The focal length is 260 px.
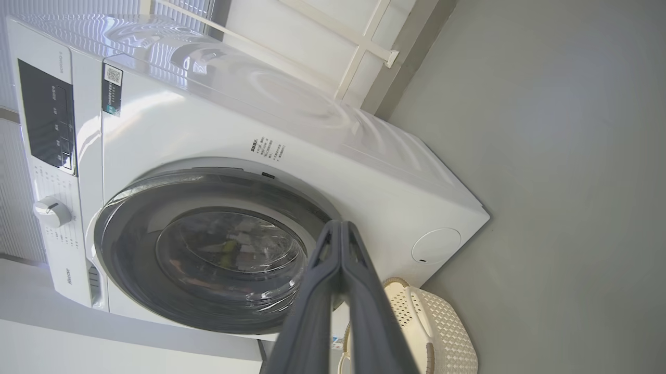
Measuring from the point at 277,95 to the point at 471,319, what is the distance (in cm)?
56.6

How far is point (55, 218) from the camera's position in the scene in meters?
0.393

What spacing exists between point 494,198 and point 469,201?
0.072 m

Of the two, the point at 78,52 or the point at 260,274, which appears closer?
the point at 78,52

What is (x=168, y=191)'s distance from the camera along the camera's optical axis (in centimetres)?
35.1

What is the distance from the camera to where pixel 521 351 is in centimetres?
38.3

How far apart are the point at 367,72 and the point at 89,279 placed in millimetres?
1096

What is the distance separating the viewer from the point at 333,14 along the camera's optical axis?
0.958 m

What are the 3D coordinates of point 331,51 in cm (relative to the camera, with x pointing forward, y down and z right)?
(102.7, -54.8, -1.3)

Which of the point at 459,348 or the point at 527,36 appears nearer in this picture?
the point at 459,348

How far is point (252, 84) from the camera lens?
1.524 feet

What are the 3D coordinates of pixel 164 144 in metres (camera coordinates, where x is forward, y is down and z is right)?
(0.358, -0.060, -0.245)

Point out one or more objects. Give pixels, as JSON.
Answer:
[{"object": "knob", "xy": [50, 212]}, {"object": "control panel", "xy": [49, 124]}]

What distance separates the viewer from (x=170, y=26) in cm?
54.2

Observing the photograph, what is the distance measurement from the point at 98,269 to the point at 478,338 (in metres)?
0.732

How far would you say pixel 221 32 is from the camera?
38.41 inches

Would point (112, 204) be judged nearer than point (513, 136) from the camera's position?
Yes

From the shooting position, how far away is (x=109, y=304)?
1.767 ft
